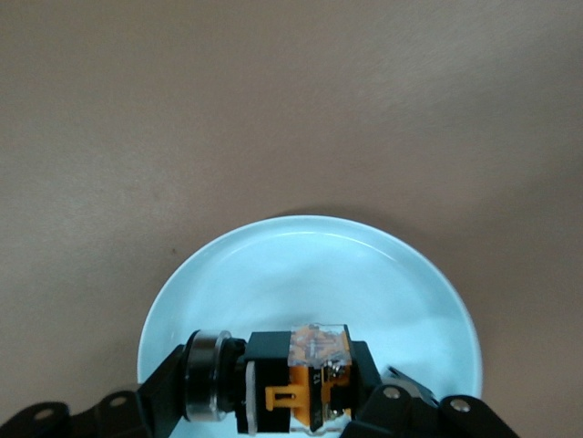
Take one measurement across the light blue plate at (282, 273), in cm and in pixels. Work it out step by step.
Real size ~ 16.2 cm
Edges: (158, 295), (467, 311)
Size in the image = sqrt((467 - 158)**2 + (311 - 295)**2) = 309 px
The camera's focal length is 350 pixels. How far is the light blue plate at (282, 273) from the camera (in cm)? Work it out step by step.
Distance from the camera = focal length * real size / size in the image = 350 * 16.2 / 309 = 18.3 cm
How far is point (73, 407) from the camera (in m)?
0.220
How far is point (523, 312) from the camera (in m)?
0.201
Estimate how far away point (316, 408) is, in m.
0.127
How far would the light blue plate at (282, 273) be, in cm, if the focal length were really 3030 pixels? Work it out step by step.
Distance from the camera = focal length * real size / size in the image = 3030 * 16.2 / 309 = 158.9 cm
